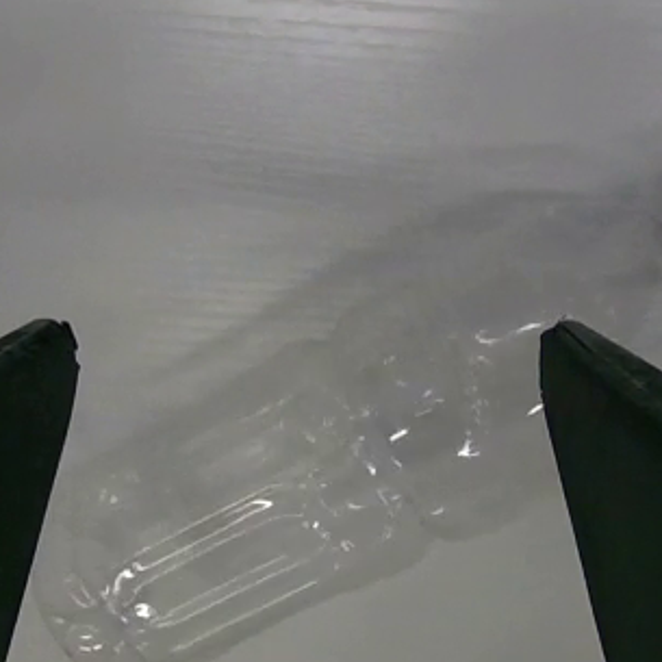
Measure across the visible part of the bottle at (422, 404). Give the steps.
Real size: about 8.1 cm
Endpoints: (359, 307), (501, 525)
Apparent size = sqrt((501 - 359)^2 + (525 - 307)^2) = 260 px
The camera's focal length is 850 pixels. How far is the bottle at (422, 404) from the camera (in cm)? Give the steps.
Depth = focal length * real size / apparent size = 850 * 8.1 / 260 = 26.5 cm
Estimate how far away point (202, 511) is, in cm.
27.6
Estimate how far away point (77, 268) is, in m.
0.27
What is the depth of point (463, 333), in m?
0.25
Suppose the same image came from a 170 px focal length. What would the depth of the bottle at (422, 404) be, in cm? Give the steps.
Depth = focal length * real size / apparent size = 170 * 8.1 / 260 = 5.3 cm
